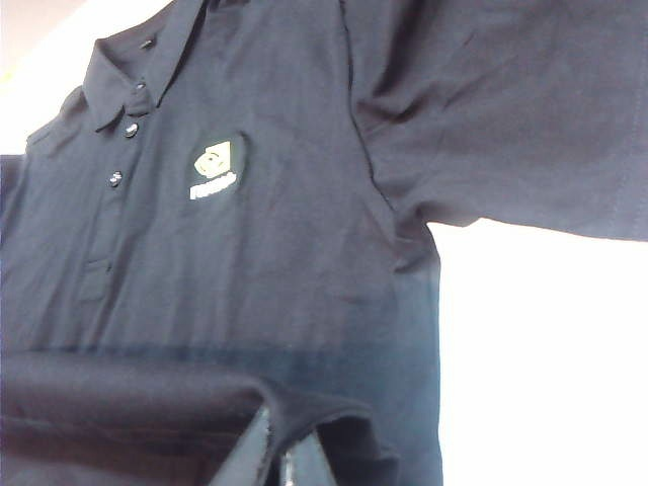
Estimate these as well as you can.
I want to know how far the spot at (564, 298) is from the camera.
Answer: 14 centimeters
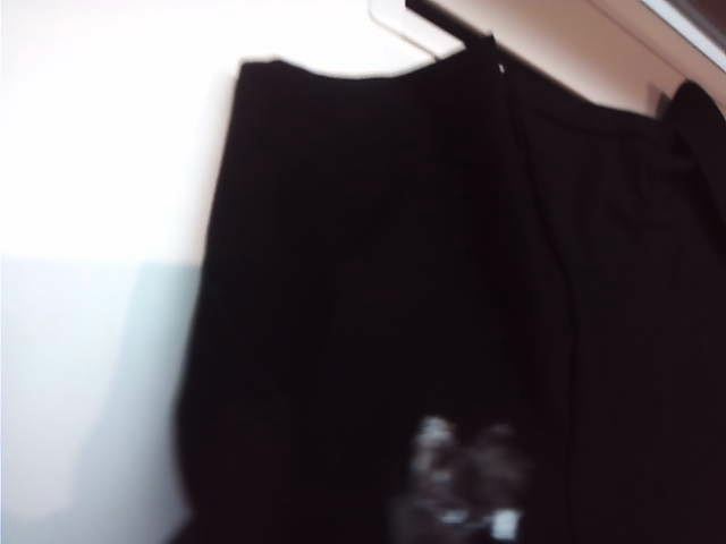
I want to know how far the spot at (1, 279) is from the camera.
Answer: 10 centimeters
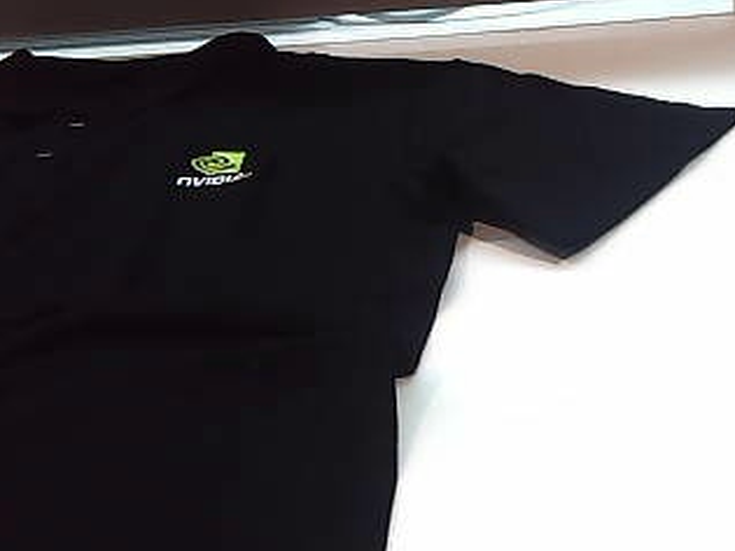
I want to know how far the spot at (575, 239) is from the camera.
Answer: 45 centimeters
